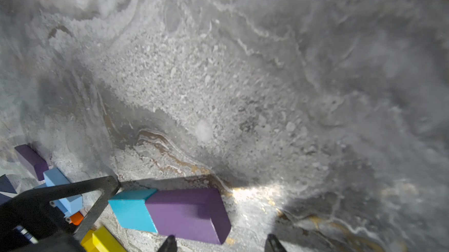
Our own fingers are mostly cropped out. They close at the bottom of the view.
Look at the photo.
### Can you confirm the flat-lying teal block seen at [128, 202] lies to the right of the end effector? (yes/no)
No.

### How far to the side of the end effector does the long yellow block seen at [107, 244] lie?
15.1 cm left.

### The small purple block seen at [35, 165] sits on which side of the fingers, left or right?
Left.

### what's the forward distance to the small purple block seen at [35, 165] from the fingertips along the tool axis
Around 14.9 cm.

### Quick check: fingertips to the long yellow block seen at [107, 244], along the approach axis, how far?
Around 8.4 cm.

### How far in the gripper's pointing direction does the flat-lying teal block seen at [128, 202] lie beyond the fingertips?
Around 4.7 cm.

